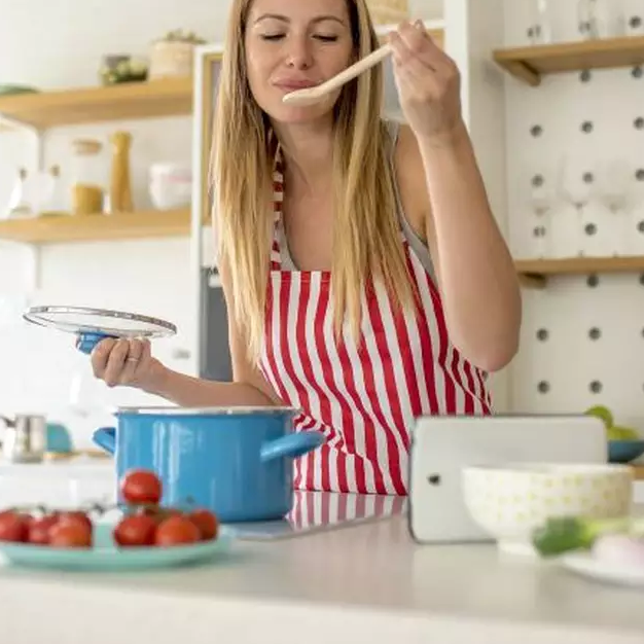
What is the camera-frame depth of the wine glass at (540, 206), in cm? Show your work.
Edge pixels: (542, 167), (540, 257)
True span across the view ≈ 22.9 cm
Span in the image = √((542 − 540)² + (257 − 167)²) = 90 px
Focal length ≈ 1240 px
Distance from the camera = focal length × true span ÷ span in the image = 1240 × 22.9 ÷ 90 = 315.5 cm
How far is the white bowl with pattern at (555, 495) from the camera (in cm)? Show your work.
Edge pixels: (463, 502), (632, 502)
True span across the view ≈ 11.2 cm
Span in the image = 632 − 463 = 169 px
Distance from the camera = focal length × true span ÷ span in the image = 1240 × 11.2 ÷ 169 = 82.2 cm
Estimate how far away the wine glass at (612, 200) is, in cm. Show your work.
Edge pixels: (615, 158), (610, 254)
True span across the view ≈ 23.8 cm
Span in the image = √((615 − 610)² + (254 − 158)²) = 96 px
Distance from the camera = focal length × true span ÷ span in the image = 1240 × 23.8 ÷ 96 = 307.4 cm
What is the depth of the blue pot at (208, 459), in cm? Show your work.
Edge pixels: (93, 437), (324, 440)
True span across the view ≈ 18.8 cm
Span in the image = √((324 − 93)² + (440 − 437)²) = 231 px
Distance from the camera = focal length × true span ÷ span in the image = 1240 × 18.8 ÷ 231 = 100.9 cm
